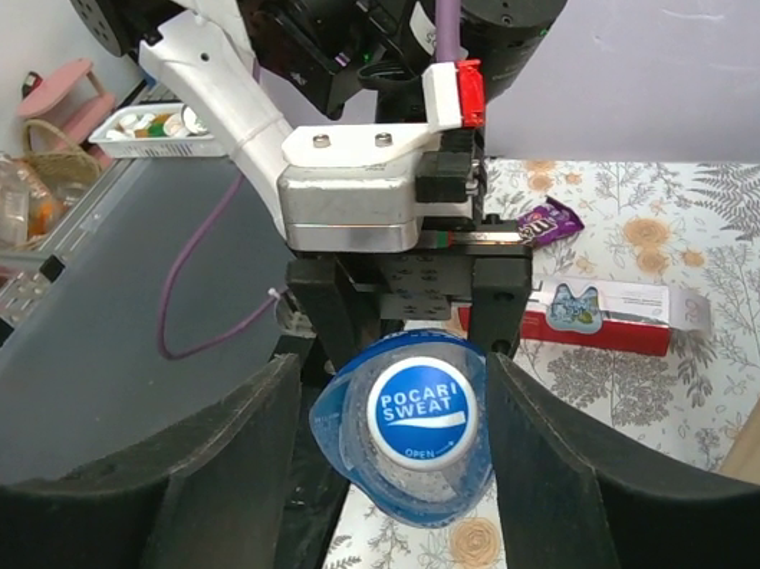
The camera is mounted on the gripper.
What is the separation between the fingertips and the blue cap near (423, 410) in centimeters? Format: JSON
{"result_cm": 1.4}

